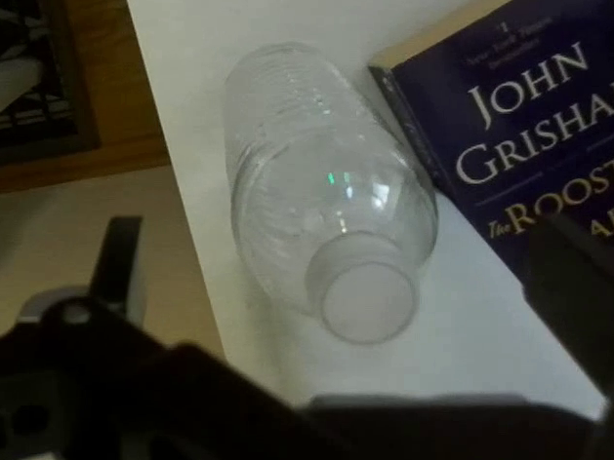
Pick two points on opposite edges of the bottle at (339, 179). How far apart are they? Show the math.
Actual size ≈ 6.1 cm
Edge pixels: (244, 261), (392, 134)
Size in pixels = √((392 − 244)² + (261 − 134)²) = 195 px
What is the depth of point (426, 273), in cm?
28.9
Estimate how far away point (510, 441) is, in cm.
8.9
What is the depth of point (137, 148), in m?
1.084
